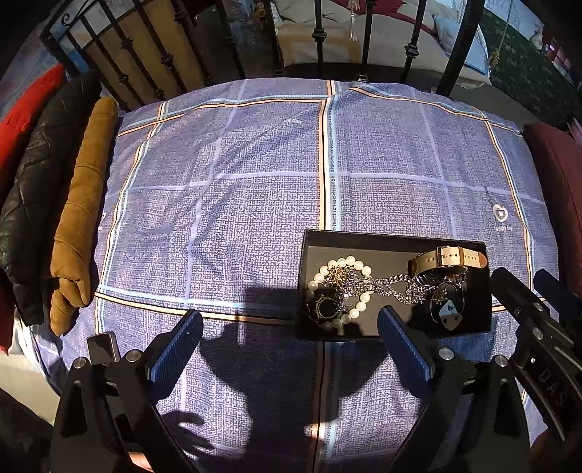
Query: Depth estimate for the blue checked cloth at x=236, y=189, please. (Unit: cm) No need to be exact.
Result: 26 centimeters.
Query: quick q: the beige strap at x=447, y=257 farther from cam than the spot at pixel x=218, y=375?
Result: No.
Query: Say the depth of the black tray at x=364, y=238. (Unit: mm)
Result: Depth: 201 millimeters.
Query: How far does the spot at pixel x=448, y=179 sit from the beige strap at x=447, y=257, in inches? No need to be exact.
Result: Best guess: 6 inches.
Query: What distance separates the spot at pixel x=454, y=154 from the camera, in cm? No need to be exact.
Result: I'd say 24 centimeters.
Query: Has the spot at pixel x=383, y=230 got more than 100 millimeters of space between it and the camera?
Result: Yes.
